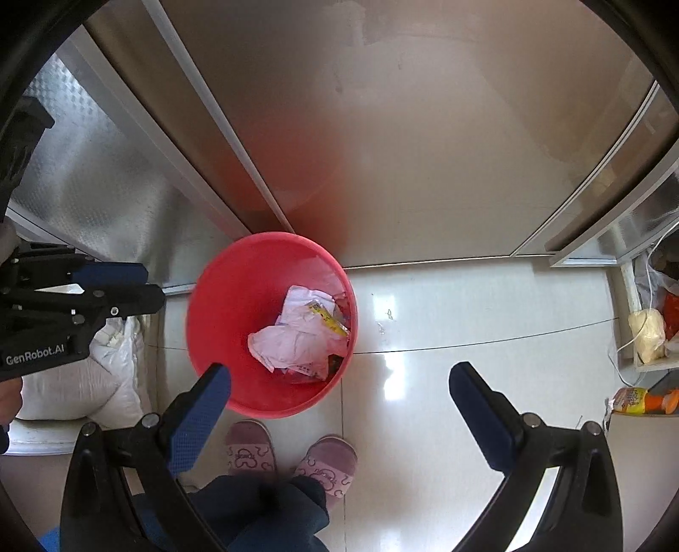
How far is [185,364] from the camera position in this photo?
0.483m

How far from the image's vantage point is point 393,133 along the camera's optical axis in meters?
0.181

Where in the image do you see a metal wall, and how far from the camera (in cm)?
(382, 149), 20.0 cm

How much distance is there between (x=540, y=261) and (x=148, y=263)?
82.7 centimetres

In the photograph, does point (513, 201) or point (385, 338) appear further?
point (385, 338)

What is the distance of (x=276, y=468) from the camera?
407mm

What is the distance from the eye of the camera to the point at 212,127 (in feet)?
0.506

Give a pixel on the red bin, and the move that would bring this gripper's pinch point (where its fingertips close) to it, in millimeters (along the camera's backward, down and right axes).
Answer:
(221, 323), offset (-202, 11, -166)

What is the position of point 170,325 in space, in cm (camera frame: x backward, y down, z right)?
(-51.2, 8.5, -40.0)

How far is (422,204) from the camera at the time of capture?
0.288 metres

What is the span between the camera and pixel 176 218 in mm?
266

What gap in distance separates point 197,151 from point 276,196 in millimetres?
103

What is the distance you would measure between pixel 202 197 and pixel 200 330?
16.1 centimetres

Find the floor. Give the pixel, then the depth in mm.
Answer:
(467, 314), 466 mm

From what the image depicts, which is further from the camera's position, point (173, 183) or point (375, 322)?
point (375, 322)

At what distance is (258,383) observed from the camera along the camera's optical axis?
13.03 inches

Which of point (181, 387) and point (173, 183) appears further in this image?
point (181, 387)

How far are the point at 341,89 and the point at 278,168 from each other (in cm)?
10.1

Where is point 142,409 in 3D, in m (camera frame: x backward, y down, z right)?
(-0.379, 0.252, -0.411)

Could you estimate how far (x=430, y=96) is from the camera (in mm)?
140
